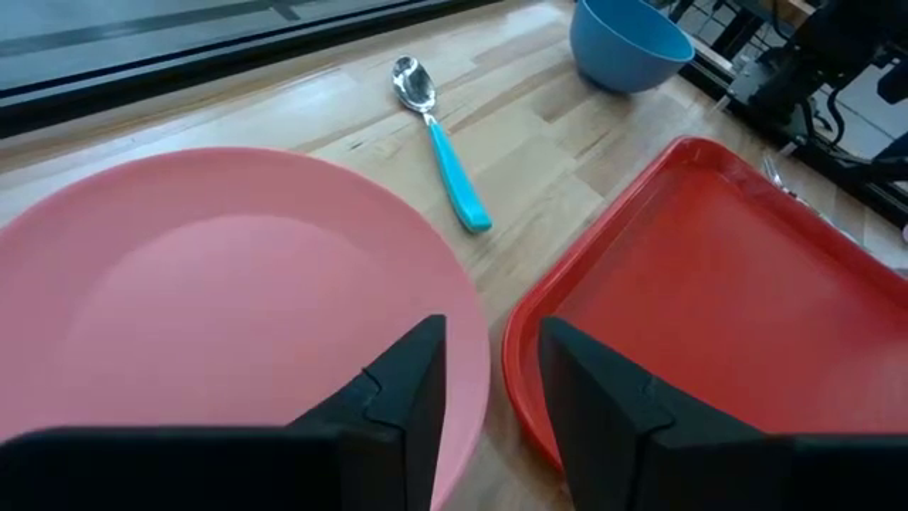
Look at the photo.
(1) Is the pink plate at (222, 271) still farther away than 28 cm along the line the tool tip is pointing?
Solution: No
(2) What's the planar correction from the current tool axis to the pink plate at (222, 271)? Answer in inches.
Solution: Left 5.7 in, then down 1.6 in
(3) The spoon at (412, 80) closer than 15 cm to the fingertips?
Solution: No
